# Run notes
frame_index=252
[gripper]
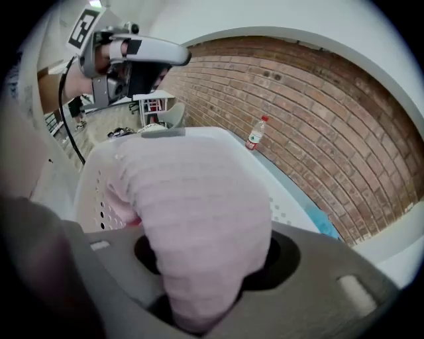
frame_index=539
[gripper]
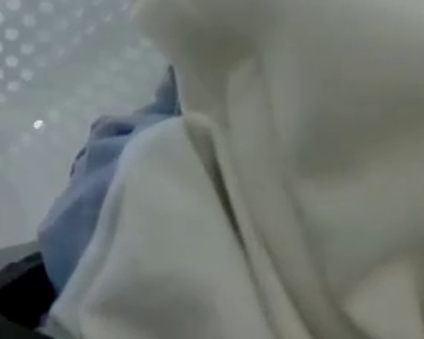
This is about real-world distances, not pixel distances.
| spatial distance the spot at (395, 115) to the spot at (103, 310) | 9.7 cm |
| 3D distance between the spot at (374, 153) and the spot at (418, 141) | 1.3 cm |
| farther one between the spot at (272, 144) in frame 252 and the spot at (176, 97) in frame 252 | The spot at (176, 97) in frame 252 |
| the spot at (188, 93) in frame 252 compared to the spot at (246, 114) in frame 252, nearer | The spot at (246, 114) in frame 252 |
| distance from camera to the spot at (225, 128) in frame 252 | 80.6 cm |
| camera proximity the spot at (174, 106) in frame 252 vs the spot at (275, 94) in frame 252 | The spot at (275, 94) in frame 252 |
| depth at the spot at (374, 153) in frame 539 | 6.0 cm |
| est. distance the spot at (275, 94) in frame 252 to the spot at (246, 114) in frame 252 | 22.8 cm |
